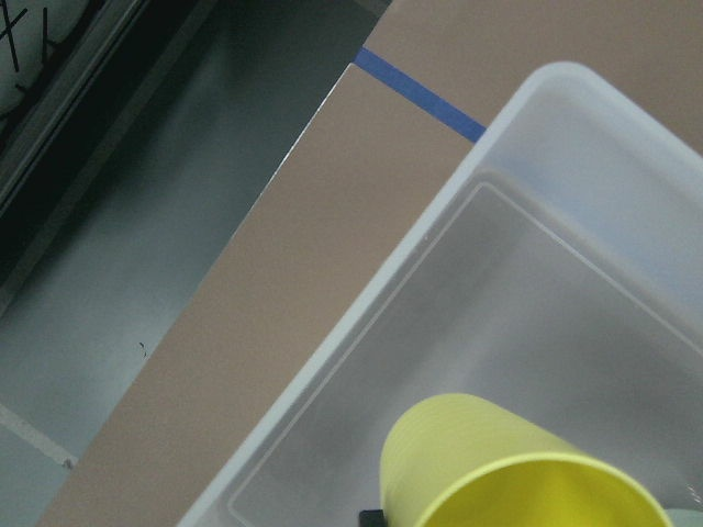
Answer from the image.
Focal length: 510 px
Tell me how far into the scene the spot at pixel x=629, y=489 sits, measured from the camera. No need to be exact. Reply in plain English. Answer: That's 6 inches.
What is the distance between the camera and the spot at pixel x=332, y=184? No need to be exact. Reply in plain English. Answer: The depth is 10 inches.
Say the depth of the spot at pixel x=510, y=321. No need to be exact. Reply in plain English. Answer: That's 10 inches.
